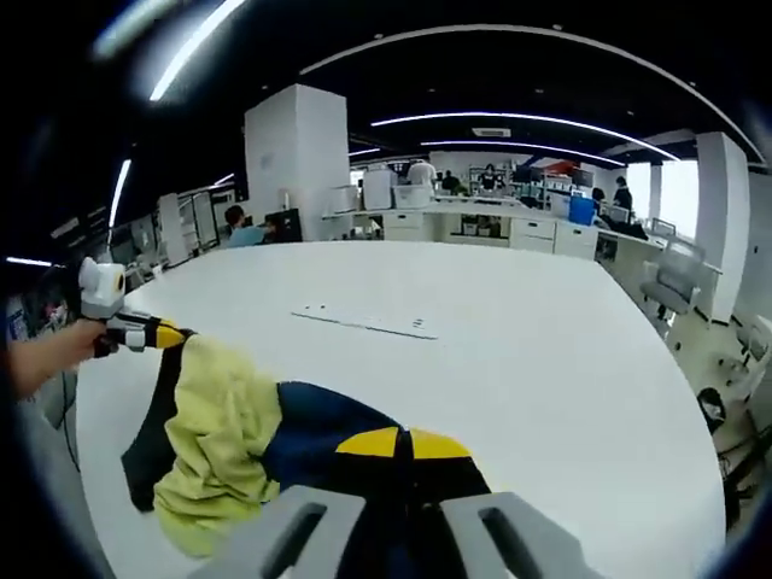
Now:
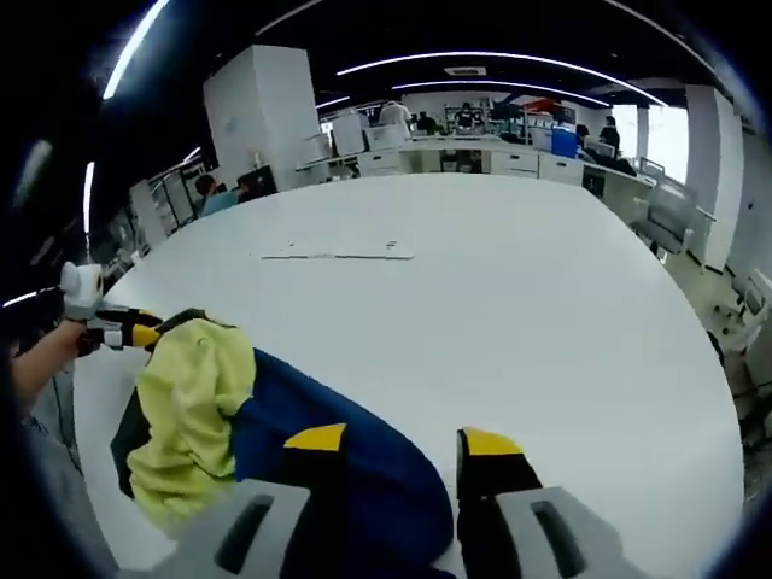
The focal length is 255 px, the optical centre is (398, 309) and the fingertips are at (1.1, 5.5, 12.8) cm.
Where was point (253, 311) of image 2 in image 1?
[285, 367]
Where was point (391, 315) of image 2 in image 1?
[415, 394]
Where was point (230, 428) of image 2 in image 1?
[259, 463]
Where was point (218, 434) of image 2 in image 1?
[248, 466]
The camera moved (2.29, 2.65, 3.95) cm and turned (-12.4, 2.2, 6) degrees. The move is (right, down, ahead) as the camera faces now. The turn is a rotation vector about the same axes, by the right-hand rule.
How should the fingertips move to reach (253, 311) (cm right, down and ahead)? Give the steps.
Match in image 1: (285, 367)
Lens distortion: too large to triangulate
Estimated depth ≈ 29.6 cm
Right of the camera ≈ -18.9 cm
Down from the camera ≈ 0.3 cm
Offset = (right, down, depth) - fingertips = (-18.9, 0.3, 29.6) - (1.1, 5.5, 12.8) = (-20.0, -5.2, 16.8) cm
If I closed now, would that point be between the fingertips? no
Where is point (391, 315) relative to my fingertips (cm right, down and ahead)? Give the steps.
Match in image 1: (415, 394)
Lens distortion: too large to triangulate
Estimated depth ≈ 25.8 cm
Right of the camera = (x - centre x) × depth / focal length = (391 - 398) × 25.8 / 255 = -0.7 cm
Down from the camera = (y - centre y) × depth / focal length = (315 - 309) × 25.8 / 255 = 0.6 cm
Offset = (right, down, depth) - fingertips = (-0.7, 0.6, 25.8) - (1.1, 5.5, 12.8) = (-1.8, -4.9, 13.0) cm
If I closed now, would that point be between the fingertips? no
